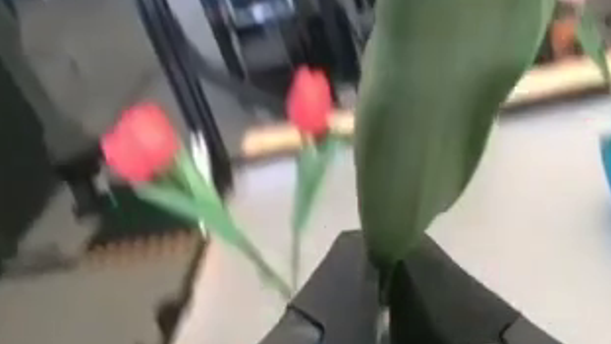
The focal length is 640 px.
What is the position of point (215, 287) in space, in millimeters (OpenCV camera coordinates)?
(-116, 149, 836)

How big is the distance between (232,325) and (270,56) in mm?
2511

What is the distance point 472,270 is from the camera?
0.720 meters

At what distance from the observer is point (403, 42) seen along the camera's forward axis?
0.089 metres

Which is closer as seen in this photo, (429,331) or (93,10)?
(429,331)

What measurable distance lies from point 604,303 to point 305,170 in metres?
0.341

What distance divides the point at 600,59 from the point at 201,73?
0.556 metres

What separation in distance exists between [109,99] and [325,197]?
3449 mm

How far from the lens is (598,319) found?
0.613 meters

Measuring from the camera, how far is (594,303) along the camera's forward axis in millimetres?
630

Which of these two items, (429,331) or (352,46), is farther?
(352,46)

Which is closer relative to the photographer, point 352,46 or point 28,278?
point 28,278

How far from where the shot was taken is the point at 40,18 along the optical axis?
4.573 meters

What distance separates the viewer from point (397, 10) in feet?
0.289

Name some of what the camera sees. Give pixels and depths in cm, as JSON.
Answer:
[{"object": "flower", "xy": [454, 4], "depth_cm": 8.8}]

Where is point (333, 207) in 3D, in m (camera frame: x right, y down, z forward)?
(0.040, 0.049, 0.894)

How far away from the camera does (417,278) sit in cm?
8.5

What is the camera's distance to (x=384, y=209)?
0.327ft
